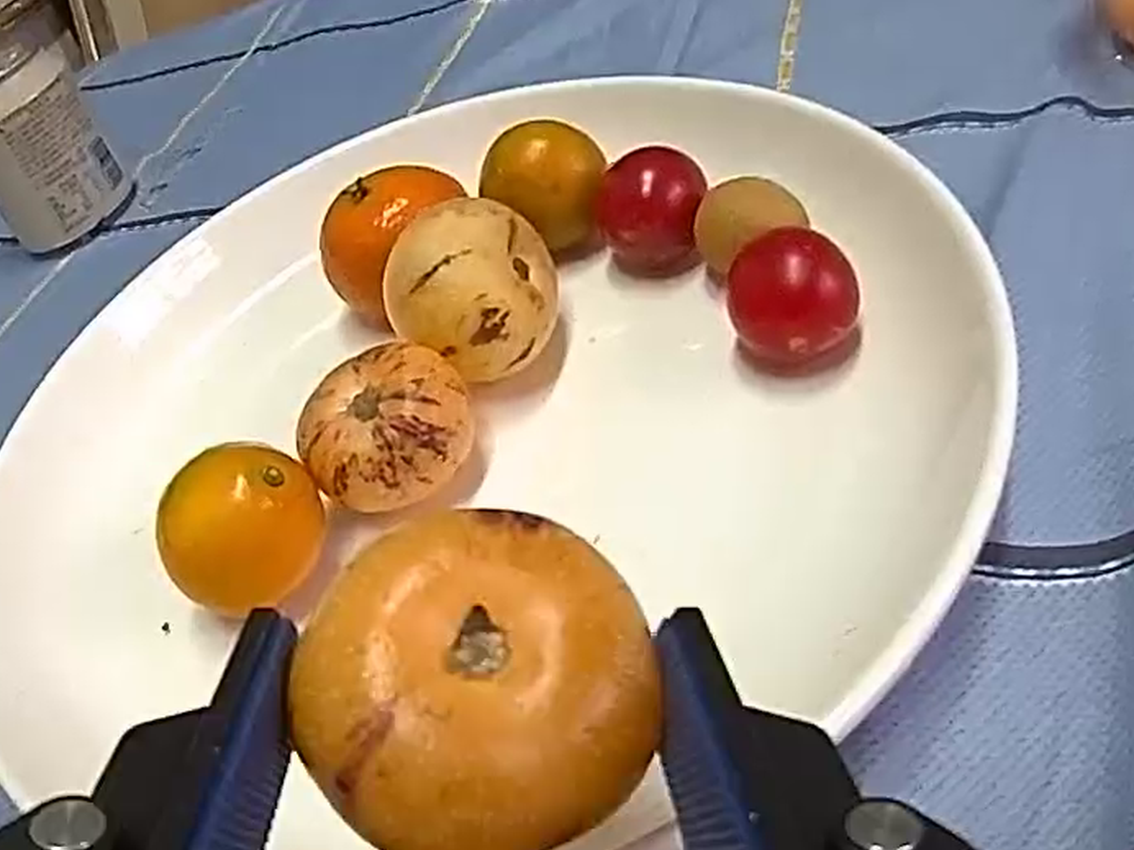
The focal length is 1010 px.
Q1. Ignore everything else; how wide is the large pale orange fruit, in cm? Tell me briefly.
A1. Probably around 4.1 cm.

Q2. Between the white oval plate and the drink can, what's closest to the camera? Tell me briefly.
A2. Closer: the white oval plate

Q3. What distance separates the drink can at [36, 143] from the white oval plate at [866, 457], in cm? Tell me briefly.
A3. Close to 37.3 cm.

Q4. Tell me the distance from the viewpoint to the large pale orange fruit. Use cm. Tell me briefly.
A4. That's 10.0 cm.

